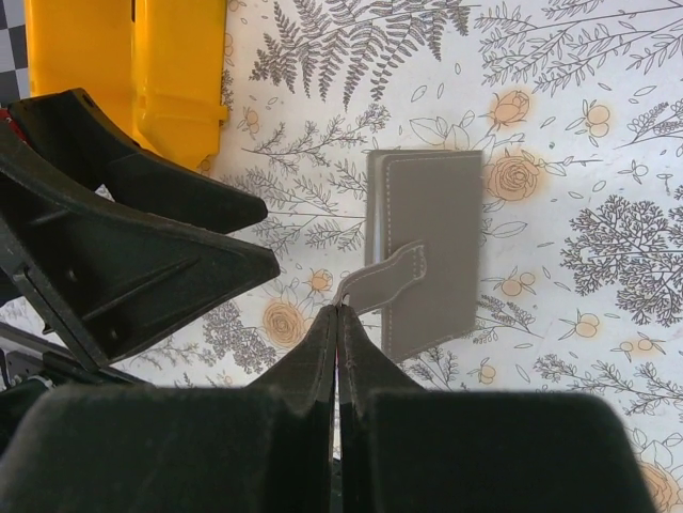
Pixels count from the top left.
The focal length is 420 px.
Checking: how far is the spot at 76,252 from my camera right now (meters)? 0.159 meters
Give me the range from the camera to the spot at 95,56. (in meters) 0.325 meters
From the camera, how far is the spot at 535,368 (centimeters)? 26.4 centimeters
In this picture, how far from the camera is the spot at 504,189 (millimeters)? 250 millimeters
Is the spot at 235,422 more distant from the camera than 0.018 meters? yes
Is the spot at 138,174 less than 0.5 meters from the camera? yes
